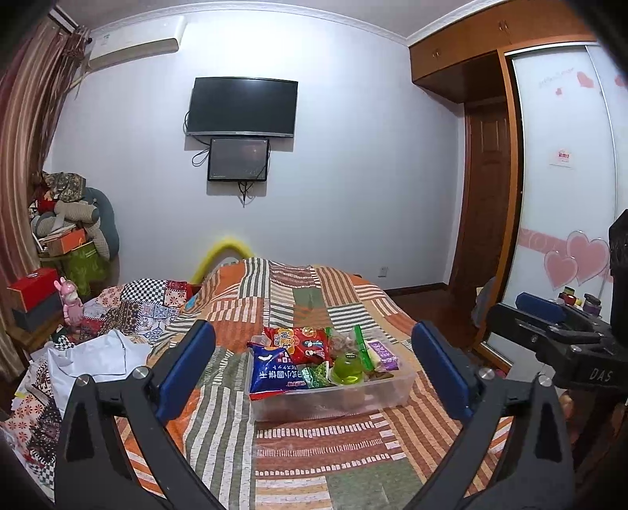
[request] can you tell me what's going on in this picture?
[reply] a gripper with dark arms is reaching over a bed with a patchwork cover, where a clear plastic bin of colourful snack packs sits, in a bedroom with a screen on the wall.
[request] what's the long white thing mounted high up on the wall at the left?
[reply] it's a wall-mounted air conditioner.
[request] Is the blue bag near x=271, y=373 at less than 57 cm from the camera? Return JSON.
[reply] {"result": true}
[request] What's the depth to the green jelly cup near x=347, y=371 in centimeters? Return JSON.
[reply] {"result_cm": 32}
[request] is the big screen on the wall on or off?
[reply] it looks off, since the screen is dark.
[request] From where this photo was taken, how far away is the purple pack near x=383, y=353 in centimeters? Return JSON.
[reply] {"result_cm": 36}
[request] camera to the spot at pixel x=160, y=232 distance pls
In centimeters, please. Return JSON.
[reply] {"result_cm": 141}
